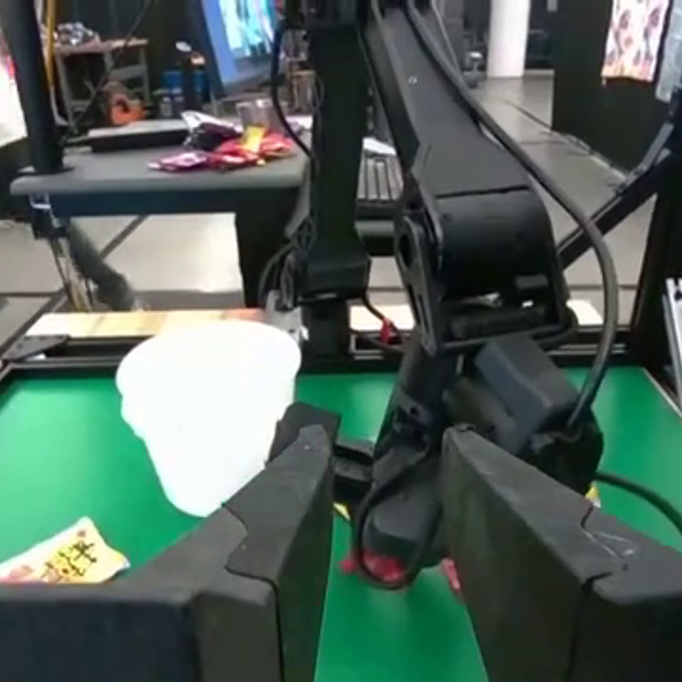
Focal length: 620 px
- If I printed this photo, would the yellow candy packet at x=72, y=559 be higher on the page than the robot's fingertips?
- no
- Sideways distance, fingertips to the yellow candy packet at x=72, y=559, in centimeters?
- left 20.3 centimeters
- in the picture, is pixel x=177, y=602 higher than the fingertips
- no
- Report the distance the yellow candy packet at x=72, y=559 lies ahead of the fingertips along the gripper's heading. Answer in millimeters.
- 272 millimeters
